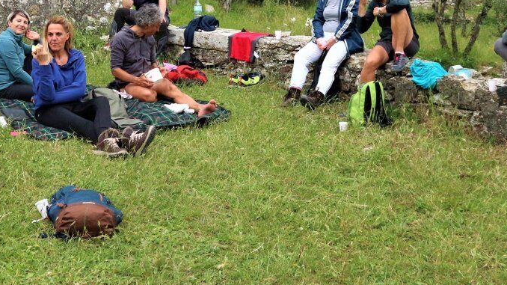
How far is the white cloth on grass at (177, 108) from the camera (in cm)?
597.7
